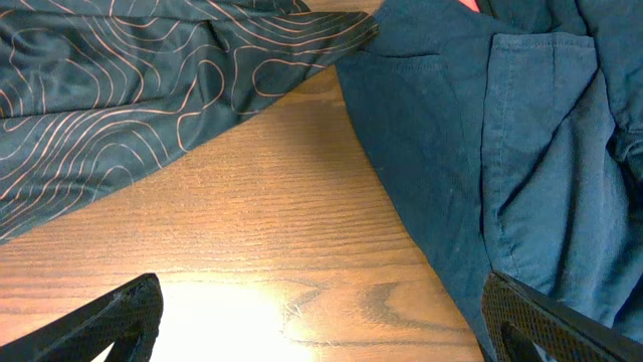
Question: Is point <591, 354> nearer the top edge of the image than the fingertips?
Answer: No.

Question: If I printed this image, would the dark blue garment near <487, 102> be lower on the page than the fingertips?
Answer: No.

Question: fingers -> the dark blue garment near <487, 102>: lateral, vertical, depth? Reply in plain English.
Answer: You'd move 17.2 cm to the right, 0.5 cm up and 26.6 cm forward.

